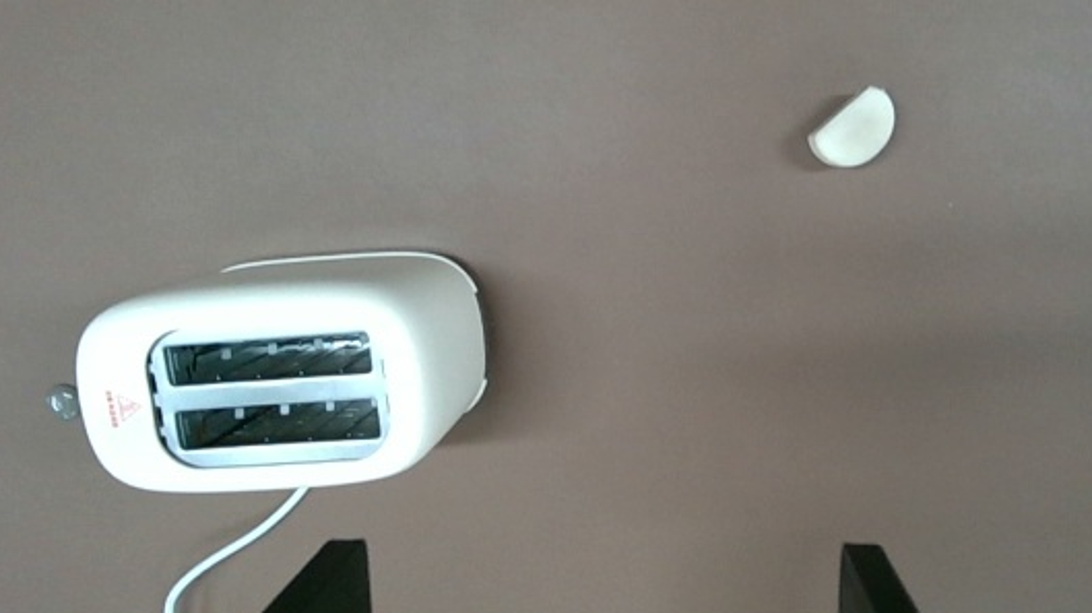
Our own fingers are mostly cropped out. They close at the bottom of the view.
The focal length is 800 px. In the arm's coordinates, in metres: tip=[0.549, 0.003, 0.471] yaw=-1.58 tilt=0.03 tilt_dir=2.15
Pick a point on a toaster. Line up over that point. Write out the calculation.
Toaster: at (283, 370)
Spot straight below the gripper: (657, 305)
Error right in the picture ~ -0.240 m
Error up in the picture ~ -0.021 m
Picture right, in the arm's axes = (cos(yaw), sin(yaw)) = (cos(-1.58), sin(-1.58)) = (-0.009, -1.000)
Picture up, in the arm's axes = (-sin(yaw), cos(yaw)) = (1.000, -0.009)
Move = error right * picture right + error up * picture up = -0.240 * (-0.009, -1.000) + (-0.021) * (1.000, -0.009) = (-0.019, 0.240) m
New position = tip + move = (0.549, 0.003) + (-0.019, 0.240) = (0.530, 0.243) m
Distance to move = sqrt((-0.019)**2 + 0.240**2) = 0.241 m
Lined up before the move (within 0.02 m)? 0.241 >= 0.02, so no
